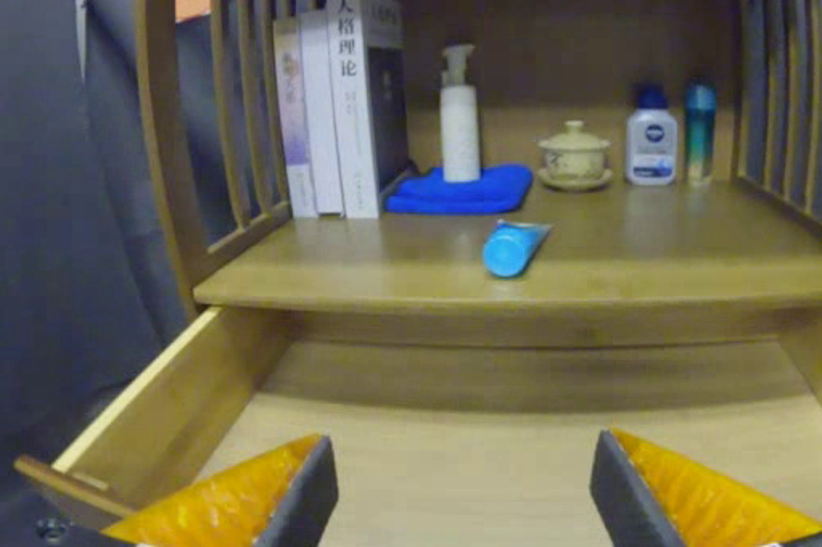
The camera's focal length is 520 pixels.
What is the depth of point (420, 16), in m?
0.587
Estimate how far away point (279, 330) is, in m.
0.461
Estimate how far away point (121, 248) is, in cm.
104.8
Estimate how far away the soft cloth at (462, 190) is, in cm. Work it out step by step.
Actual size ≈ 14.6 cm
Edge pixels: (391, 194), (527, 187)
Size in the image = √((527 - 391)² + (194 - 187)²) = 136 px
Depth = focal length · actual size / size in the image = 520 · 14.6 / 136 = 55.8 cm
